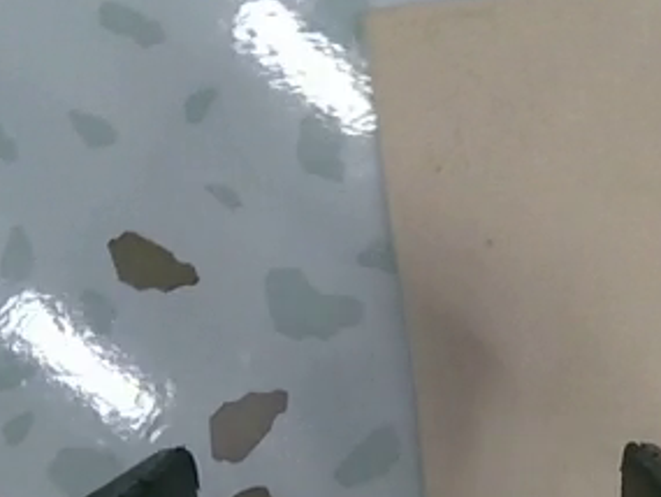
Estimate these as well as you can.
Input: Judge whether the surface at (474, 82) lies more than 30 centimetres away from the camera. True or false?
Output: False
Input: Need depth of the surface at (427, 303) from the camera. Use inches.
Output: 7.7 inches
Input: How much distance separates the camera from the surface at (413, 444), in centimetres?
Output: 19.7 centimetres
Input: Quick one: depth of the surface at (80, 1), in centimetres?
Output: 19.9 centimetres
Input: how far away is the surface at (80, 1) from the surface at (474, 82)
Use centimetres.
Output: 8.4 centimetres
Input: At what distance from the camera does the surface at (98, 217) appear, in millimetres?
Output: 200 millimetres
